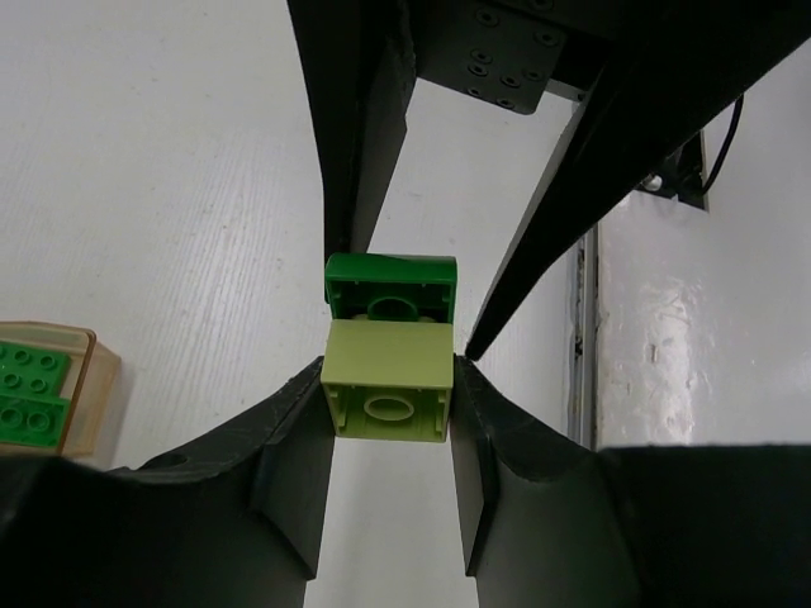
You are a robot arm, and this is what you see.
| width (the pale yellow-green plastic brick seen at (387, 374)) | 3.1 cm. |
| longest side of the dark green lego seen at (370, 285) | 3.2 cm. |
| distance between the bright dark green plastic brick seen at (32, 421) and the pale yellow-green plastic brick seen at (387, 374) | 31.7 cm. |
